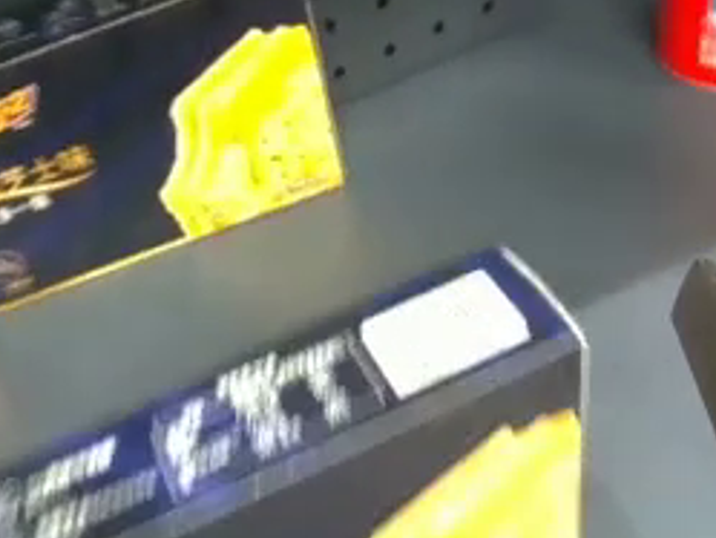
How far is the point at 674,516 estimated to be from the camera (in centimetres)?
28.6

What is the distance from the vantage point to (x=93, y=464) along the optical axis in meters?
0.195

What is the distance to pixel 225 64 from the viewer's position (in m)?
0.345

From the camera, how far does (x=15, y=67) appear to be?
0.317 m

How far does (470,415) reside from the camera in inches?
7.96

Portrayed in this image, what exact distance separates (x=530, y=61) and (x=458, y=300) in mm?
250

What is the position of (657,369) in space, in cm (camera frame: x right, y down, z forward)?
(9.6, 3.3, 32.2)

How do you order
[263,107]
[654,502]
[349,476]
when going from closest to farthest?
[349,476] → [654,502] → [263,107]

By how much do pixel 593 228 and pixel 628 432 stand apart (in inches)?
3.53

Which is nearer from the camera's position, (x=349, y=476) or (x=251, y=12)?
(x=349, y=476)

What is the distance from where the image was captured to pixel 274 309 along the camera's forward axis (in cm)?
36.0

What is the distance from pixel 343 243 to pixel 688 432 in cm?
14.4

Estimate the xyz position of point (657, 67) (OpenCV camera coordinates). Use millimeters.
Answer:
(123, -83, 425)

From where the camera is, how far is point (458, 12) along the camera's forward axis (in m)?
0.436

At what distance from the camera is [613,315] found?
1.114ft

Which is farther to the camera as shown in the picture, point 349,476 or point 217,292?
point 217,292

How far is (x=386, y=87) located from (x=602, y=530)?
23.1 cm
